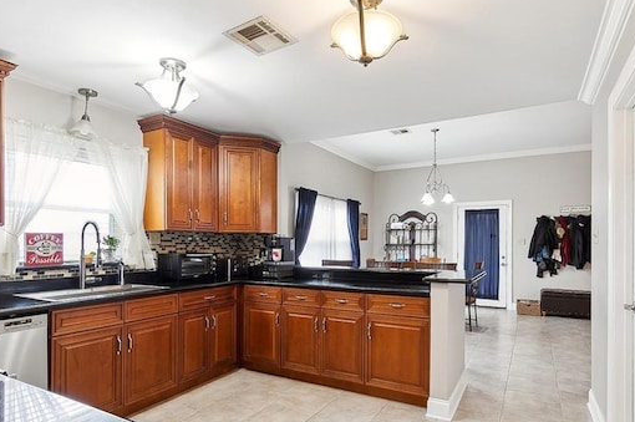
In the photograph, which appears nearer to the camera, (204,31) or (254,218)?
(204,31)

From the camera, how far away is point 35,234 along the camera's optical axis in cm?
298

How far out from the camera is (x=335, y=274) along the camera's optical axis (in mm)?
3897

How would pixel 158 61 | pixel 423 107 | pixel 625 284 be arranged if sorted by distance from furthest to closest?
1. pixel 423 107
2. pixel 158 61
3. pixel 625 284

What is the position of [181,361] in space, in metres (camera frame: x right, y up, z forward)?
(-1.12, -1.24, 3.20)

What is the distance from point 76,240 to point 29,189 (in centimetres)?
54

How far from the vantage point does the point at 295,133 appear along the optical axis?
4343 mm

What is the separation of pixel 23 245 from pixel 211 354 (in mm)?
1680

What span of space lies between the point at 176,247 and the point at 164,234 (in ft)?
0.59

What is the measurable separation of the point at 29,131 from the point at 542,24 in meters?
3.43

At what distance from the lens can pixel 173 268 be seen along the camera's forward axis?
3699 mm

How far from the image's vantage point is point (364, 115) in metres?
3.71

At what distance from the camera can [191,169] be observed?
3.90 metres

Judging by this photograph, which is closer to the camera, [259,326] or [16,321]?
[16,321]

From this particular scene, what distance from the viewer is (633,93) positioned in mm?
2084

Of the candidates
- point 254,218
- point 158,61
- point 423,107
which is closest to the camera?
point 158,61

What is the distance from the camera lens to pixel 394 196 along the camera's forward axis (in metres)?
8.06

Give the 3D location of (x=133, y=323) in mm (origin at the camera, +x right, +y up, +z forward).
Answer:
(-1344, -823, 2876)

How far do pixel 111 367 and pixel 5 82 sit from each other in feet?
6.95

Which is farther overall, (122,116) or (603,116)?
(122,116)

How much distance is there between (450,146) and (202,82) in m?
4.63

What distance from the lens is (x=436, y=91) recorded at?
3.11 meters

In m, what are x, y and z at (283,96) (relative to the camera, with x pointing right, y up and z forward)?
(-0.28, 0.92, 3.25)
